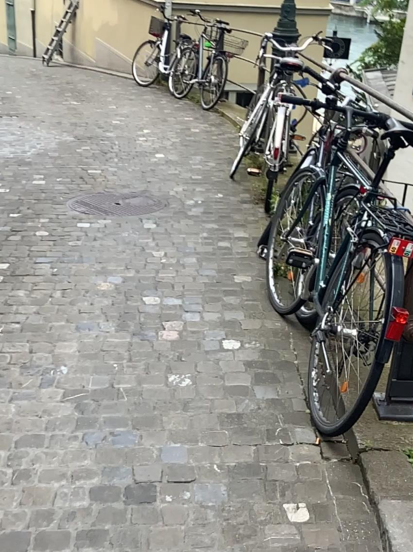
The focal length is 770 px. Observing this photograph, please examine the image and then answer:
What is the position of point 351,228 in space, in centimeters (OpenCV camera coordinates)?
(49, -16, 261)

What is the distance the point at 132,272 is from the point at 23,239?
86 centimetres

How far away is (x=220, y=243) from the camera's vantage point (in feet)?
15.3

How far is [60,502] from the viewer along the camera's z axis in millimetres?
2214

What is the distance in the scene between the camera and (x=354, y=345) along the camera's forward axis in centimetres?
266

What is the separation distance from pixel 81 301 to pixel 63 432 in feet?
3.93

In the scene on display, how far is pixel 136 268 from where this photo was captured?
13.7 feet

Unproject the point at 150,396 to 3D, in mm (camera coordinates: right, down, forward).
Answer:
(-206, 445, 2834)

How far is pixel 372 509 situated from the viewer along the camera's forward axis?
2.19 meters

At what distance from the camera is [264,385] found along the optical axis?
9.59ft

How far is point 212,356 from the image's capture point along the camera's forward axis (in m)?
3.16

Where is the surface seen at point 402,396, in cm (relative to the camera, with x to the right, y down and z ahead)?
(69, 42, 269)

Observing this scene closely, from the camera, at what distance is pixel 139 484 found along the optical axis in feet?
7.58

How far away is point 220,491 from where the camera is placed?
7.50 feet
